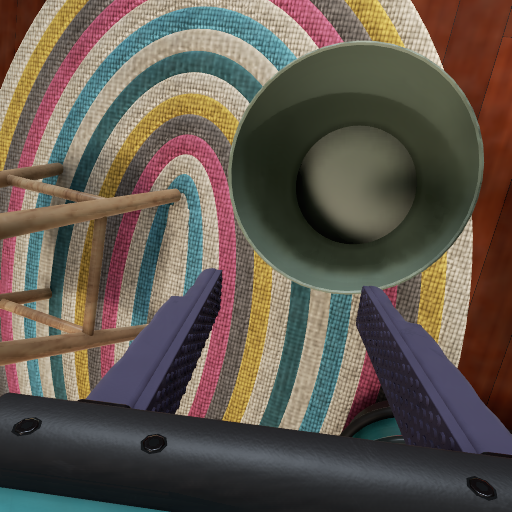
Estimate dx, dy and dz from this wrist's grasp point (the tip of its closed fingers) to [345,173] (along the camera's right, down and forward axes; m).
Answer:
(0.144, -0.173, 0.462)

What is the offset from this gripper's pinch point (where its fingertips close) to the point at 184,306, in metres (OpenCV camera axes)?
(-0.048, -0.003, -0.056)

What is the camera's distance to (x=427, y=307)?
2.175 feet

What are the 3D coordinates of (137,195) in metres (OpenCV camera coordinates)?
(-0.218, -0.111, 0.674)

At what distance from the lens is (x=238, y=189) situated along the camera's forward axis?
1.447 ft

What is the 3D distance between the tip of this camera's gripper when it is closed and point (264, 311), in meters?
0.556

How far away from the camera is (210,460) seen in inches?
2.55

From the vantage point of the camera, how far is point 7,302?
74.1cm

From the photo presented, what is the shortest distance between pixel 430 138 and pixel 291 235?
0.230m

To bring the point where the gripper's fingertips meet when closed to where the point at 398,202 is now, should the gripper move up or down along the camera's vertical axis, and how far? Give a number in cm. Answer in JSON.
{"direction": "up", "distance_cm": 11.8}

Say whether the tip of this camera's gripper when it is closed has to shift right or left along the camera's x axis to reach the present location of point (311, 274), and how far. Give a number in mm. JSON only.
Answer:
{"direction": "right", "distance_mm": 50}

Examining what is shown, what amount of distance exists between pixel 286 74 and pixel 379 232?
363 millimetres

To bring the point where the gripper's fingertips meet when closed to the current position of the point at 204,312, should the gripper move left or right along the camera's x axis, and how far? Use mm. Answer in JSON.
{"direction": "left", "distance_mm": 41}

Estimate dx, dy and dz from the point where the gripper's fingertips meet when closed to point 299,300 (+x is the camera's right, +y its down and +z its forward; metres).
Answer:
(0.068, 0.065, 0.524)

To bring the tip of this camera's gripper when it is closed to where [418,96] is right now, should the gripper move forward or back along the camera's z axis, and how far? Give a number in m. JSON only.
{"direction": "forward", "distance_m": 0.221}

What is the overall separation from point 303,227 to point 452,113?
31.0 centimetres

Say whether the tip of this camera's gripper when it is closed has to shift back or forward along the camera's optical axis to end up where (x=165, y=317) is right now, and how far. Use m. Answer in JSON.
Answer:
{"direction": "back", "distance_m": 0.066}

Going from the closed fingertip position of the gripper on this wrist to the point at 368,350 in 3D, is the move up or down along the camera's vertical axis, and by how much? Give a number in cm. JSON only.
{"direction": "down", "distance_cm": 2.2}

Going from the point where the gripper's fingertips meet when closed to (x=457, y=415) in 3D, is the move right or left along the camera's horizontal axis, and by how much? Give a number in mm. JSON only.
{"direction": "right", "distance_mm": 36}

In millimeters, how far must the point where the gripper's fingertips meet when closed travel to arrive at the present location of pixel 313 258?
326
